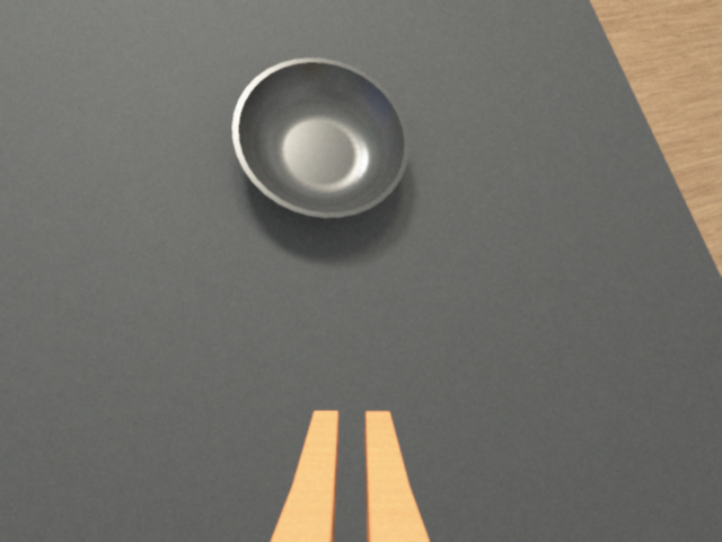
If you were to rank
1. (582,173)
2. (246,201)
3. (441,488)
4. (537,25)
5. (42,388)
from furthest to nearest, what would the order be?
(537,25)
(582,173)
(246,201)
(441,488)
(42,388)

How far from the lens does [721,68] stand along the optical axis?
4.917 ft

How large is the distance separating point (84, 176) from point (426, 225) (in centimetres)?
20.4

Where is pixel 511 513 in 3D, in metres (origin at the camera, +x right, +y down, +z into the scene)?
(0.085, 0.137, 0.295)

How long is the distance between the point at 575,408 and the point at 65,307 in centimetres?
29.8

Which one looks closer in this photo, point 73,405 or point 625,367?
point 73,405

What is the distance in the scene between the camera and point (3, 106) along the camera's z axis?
0.972ft

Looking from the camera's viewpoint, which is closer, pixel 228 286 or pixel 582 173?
pixel 228 286

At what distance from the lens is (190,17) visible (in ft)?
1.106

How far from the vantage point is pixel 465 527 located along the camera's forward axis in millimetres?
288

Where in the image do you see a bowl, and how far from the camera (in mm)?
(320,138), 329 mm

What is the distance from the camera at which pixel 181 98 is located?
1.051 feet

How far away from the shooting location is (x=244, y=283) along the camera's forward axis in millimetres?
298

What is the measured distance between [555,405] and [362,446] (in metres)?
0.123

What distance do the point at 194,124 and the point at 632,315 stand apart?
307 mm

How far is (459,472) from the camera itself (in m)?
0.295

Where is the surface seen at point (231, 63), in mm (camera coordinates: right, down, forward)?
(-83, -133, 334)

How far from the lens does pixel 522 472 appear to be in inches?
11.92
